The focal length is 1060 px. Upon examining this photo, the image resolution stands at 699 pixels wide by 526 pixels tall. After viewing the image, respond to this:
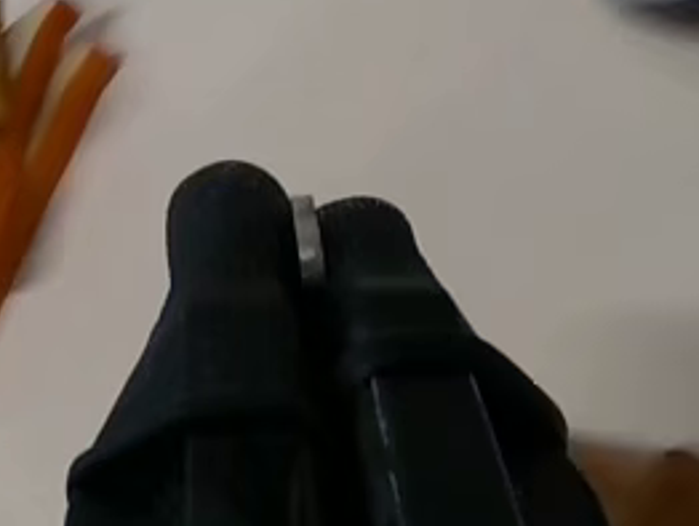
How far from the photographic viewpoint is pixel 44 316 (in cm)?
28.6

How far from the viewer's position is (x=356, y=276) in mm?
82

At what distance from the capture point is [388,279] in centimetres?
8.2

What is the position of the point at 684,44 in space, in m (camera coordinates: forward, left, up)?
(0.171, -0.051, 0.034)

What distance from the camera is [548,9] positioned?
19.5cm

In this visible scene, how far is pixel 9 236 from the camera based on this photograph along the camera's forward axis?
306 millimetres

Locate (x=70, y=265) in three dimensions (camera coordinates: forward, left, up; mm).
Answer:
(287, 78, -1)

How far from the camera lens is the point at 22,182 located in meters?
0.309

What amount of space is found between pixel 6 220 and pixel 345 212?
9.03 inches

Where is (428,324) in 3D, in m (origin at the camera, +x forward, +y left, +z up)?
(0.075, -0.005, -0.004)

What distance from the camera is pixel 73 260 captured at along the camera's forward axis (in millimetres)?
287

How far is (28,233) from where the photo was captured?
0.311 metres

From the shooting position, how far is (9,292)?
12.12 inches
